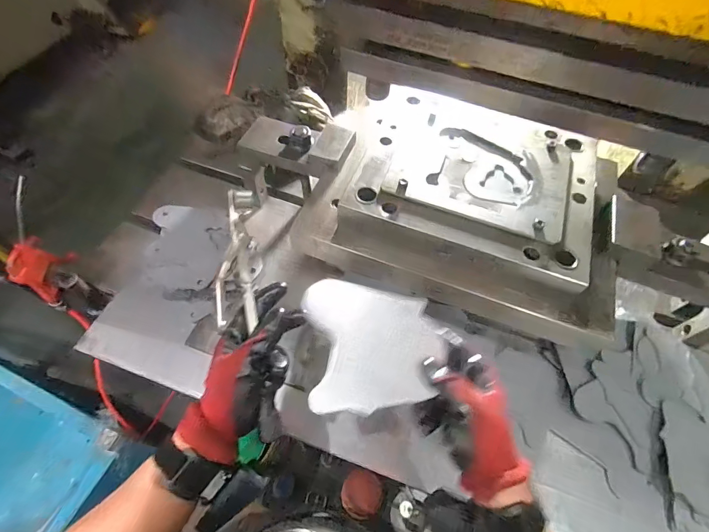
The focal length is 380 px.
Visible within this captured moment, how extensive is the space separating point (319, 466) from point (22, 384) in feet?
3.211

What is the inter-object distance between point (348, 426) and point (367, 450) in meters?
0.042

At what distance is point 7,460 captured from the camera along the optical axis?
4.301ft

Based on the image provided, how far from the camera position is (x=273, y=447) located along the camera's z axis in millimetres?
570

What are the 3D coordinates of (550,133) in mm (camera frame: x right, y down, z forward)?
(305, -206, 597)

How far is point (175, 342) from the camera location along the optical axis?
0.596 metres

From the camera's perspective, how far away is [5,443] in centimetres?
133.0

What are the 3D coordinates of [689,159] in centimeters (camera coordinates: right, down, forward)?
(65.8, -21.0, 75.7)

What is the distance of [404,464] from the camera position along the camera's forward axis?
0.537 metres

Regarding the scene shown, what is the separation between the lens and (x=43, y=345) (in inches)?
67.14

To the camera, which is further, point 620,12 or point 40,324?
point 40,324

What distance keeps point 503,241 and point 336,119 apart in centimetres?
59.0

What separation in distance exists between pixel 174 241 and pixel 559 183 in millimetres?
593

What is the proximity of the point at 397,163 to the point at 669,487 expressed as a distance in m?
0.560

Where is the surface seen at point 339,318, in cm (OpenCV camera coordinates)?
(-1.6, 5.6, 40.7)

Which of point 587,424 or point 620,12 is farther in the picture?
point 587,424

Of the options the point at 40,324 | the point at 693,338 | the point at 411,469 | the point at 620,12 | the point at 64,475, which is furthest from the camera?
the point at 40,324

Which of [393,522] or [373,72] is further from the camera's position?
[373,72]

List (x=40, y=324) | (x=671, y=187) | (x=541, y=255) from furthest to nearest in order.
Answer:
(x=40, y=324), (x=671, y=187), (x=541, y=255)

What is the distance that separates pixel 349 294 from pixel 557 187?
1.100 ft

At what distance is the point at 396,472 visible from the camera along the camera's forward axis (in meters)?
0.536

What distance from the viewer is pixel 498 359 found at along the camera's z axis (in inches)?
23.78

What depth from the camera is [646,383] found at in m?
0.574
